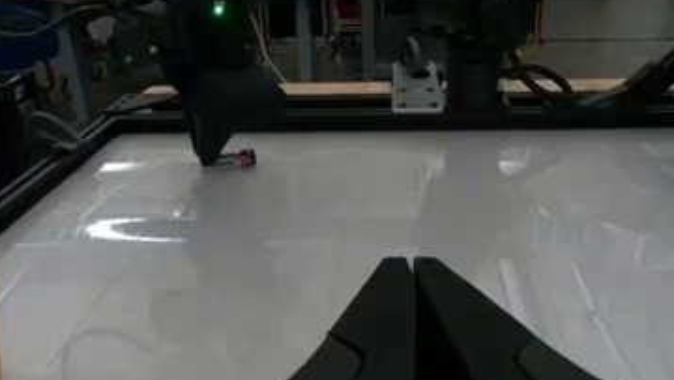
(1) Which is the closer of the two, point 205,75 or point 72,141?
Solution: point 205,75
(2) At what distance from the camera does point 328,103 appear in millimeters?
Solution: 650
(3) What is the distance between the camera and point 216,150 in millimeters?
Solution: 515
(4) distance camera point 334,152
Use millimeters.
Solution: 548
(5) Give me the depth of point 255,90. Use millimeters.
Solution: 442
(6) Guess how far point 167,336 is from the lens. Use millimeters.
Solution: 326
